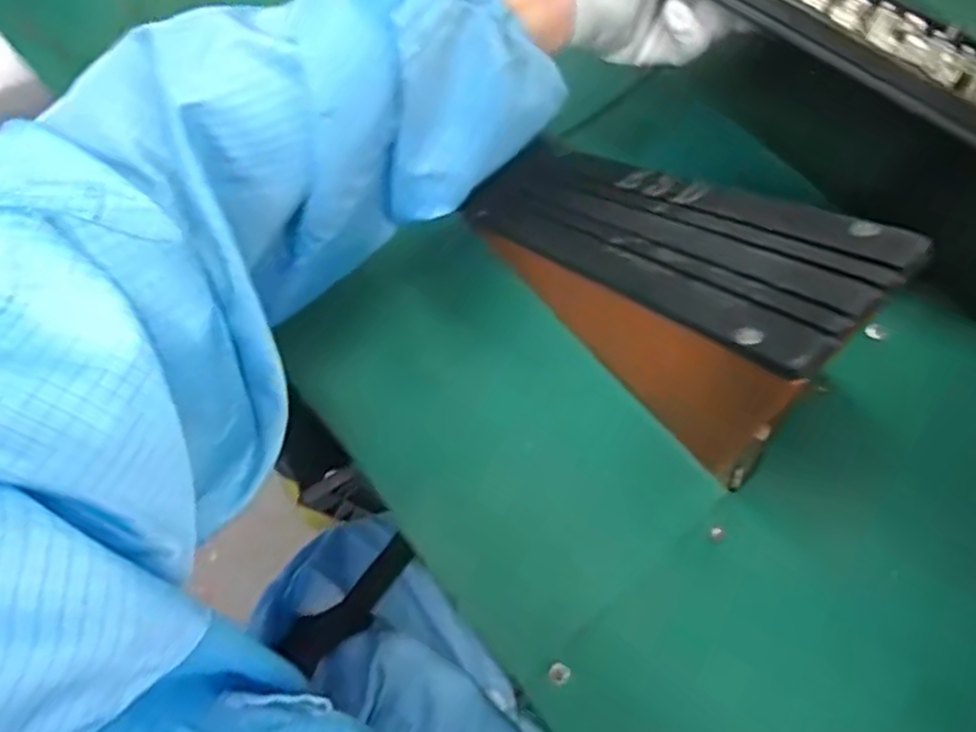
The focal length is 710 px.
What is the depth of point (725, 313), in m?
0.325
